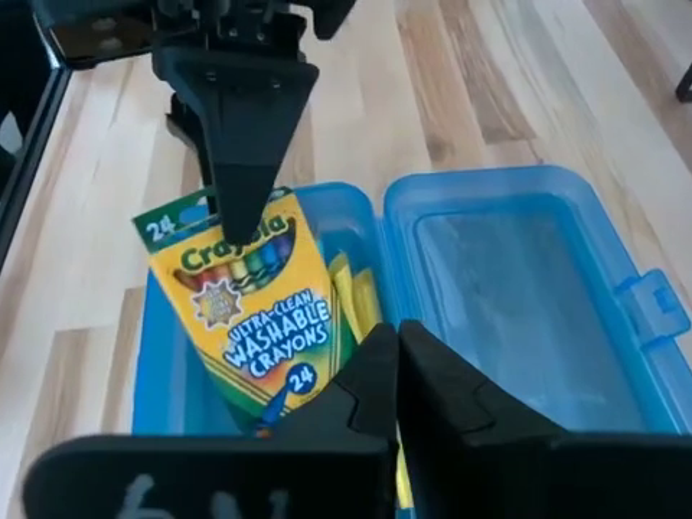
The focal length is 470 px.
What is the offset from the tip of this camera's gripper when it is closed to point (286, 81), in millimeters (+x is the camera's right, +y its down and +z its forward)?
(-35, -90, 78)

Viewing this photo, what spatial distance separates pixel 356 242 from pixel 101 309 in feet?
0.576

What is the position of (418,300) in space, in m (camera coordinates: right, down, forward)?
(0.044, 0.025, 0.285)

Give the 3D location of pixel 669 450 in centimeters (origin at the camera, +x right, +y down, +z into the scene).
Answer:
(2.4, 1.4, 3.5)

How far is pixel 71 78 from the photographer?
45.7 centimetres

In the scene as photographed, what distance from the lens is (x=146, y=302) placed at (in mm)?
285

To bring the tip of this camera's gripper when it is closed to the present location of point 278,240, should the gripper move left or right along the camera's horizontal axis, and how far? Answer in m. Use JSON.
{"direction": "left", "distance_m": 0.041}

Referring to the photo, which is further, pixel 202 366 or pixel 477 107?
pixel 477 107

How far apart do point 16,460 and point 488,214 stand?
321 mm

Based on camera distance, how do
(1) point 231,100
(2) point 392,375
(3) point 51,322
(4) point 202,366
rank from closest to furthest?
(2) point 392,375
(1) point 231,100
(4) point 202,366
(3) point 51,322

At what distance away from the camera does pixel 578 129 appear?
1.161 feet

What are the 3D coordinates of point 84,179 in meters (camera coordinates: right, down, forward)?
(-0.212, -0.065, 0.380)

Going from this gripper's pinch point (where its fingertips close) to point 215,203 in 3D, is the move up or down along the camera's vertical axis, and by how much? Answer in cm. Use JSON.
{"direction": "up", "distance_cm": 4.3}

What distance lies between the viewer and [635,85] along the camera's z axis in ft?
1.219

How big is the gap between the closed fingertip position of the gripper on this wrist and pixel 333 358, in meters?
0.118

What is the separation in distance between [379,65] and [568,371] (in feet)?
0.981

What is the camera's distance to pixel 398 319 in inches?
10.63

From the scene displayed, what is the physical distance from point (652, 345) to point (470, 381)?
0.235 metres

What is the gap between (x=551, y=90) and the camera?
379mm

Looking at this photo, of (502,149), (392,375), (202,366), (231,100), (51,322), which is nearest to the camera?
(392,375)

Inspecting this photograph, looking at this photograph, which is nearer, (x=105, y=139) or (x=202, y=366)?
(x=202, y=366)

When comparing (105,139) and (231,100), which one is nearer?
(231,100)

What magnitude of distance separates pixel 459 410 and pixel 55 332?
1.043ft

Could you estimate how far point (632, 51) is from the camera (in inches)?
15.48

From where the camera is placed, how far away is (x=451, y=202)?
1.010 ft

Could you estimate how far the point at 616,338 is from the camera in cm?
26.4

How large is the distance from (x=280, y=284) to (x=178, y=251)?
0.150 ft
